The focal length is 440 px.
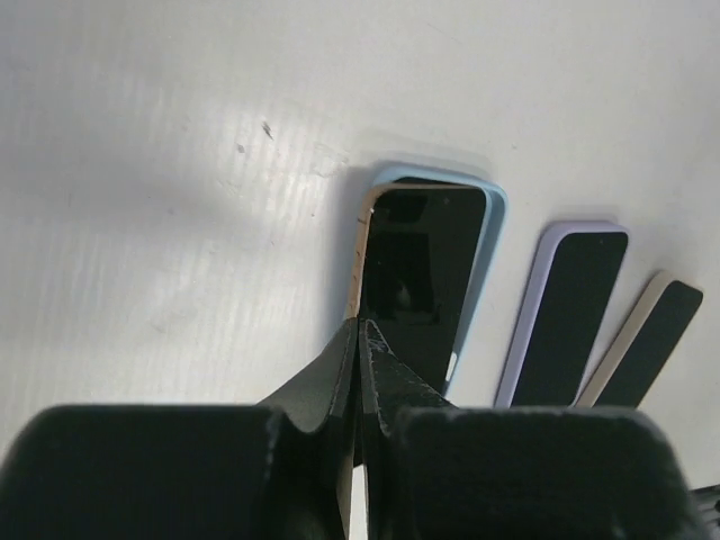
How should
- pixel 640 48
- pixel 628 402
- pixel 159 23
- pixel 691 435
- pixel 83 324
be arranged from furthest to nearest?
pixel 691 435 → pixel 628 402 → pixel 640 48 → pixel 83 324 → pixel 159 23

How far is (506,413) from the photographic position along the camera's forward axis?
34mm

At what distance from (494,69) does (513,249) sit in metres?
0.103

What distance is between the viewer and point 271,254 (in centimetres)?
20.5

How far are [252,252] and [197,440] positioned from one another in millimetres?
173

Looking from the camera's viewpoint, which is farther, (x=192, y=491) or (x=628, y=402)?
(x=628, y=402)

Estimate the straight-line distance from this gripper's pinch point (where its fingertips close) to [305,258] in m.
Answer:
0.073

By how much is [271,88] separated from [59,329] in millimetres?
131

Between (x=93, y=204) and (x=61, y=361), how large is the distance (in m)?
0.071

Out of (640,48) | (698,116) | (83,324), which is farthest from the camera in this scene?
(698,116)

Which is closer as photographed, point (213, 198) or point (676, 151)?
point (213, 198)

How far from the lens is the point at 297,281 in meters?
0.216

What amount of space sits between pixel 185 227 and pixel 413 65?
4.85 inches

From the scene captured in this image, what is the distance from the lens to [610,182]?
28.2cm

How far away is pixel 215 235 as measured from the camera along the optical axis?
19.1 cm

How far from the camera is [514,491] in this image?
31mm

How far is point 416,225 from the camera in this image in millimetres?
212

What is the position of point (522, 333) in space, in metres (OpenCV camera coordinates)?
(0.109, 0.034, 0.291)

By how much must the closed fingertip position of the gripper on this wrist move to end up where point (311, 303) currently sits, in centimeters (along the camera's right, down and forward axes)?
(-2.1, -0.6, 7.4)

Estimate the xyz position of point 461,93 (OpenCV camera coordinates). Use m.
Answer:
(0.051, -0.091, 0.213)

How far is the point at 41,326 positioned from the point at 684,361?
20.12 inches

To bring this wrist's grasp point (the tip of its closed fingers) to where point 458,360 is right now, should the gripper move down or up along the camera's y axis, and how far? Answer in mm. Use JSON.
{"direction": "down", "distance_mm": 32}

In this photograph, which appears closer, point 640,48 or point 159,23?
point 159,23

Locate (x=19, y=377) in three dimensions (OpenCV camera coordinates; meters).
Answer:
(-0.139, 0.039, 0.183)

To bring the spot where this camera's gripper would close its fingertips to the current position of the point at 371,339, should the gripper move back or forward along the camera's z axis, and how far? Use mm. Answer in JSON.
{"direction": "back", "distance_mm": 27}

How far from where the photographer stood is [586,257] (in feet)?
0.926

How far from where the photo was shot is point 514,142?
23.8cm
